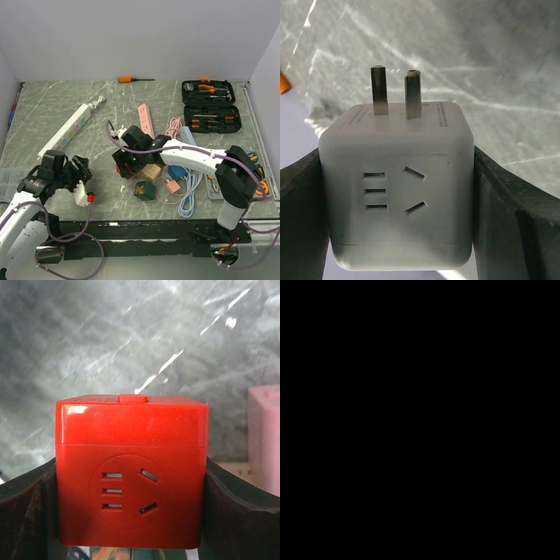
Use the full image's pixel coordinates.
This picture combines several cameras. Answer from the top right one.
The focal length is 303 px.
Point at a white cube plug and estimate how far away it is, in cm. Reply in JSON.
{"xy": [395, 154], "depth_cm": 10.3}
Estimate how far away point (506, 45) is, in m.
0.18
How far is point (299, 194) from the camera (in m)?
0.09
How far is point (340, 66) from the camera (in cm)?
37.9
